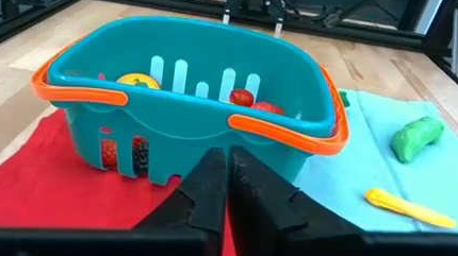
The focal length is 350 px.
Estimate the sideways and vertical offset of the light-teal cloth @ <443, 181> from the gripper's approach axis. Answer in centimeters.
right 24.0 and down 13.5
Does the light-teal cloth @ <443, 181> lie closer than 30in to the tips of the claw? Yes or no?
Yes
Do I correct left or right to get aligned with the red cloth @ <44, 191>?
left
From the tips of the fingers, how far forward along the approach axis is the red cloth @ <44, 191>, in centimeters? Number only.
13.6
